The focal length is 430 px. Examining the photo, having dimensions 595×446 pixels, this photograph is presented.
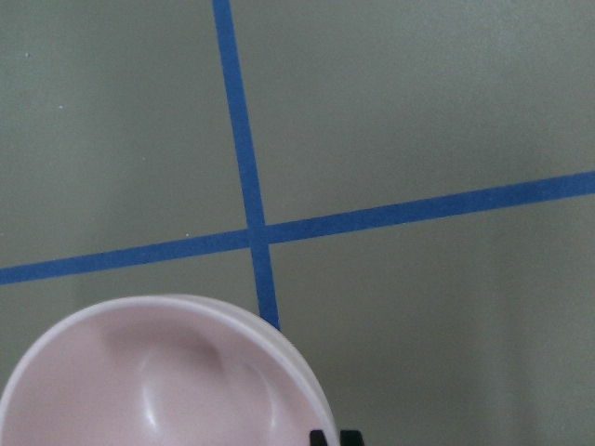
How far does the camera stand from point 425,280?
0.674 feet

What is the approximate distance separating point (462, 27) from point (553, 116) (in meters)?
0.060

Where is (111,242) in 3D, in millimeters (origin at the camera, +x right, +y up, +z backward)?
(-105, -12, -242)

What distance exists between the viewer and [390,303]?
20.8 cm

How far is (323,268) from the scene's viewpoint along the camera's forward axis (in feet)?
0.710

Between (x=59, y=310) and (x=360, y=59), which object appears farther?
(x=59, y=310)

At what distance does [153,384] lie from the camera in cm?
20.2

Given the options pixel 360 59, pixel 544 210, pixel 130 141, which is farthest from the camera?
pixel 130 141

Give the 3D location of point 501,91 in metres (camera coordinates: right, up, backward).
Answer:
(0.096, 0.061, -0.202)

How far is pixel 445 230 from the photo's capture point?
0.204 m

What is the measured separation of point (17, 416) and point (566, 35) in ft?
0.945

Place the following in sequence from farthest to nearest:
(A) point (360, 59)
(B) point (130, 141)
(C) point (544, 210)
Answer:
(B) point (130, 141) > (A) point (360, 59) > (C) point (544, 210)

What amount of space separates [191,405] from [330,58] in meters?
0.185

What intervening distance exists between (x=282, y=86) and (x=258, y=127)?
0.024 m

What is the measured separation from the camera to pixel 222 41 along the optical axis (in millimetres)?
233

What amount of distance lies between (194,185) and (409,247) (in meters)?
0.117

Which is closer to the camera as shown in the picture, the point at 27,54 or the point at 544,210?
the point at 544,210

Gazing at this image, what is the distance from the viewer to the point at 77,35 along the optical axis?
0.252 m

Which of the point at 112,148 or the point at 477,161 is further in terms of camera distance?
the point at 112,148

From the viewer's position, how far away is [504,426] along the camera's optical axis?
195 millimetres

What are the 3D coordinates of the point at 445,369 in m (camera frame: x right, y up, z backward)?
(0.070, -0.070, -0.202)

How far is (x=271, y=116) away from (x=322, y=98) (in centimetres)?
2.8

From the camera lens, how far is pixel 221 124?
0.230 m
